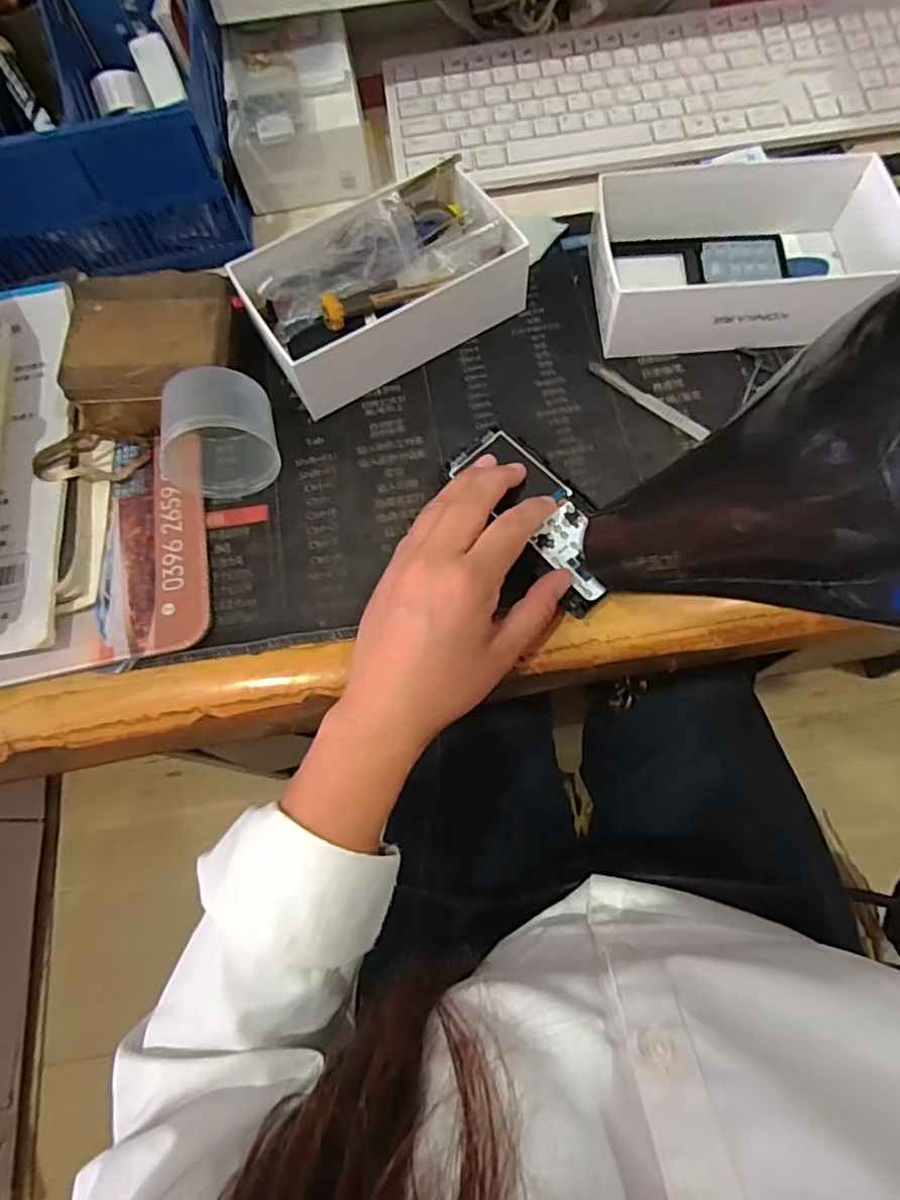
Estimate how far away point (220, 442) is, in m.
0.34
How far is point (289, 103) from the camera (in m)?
0.43
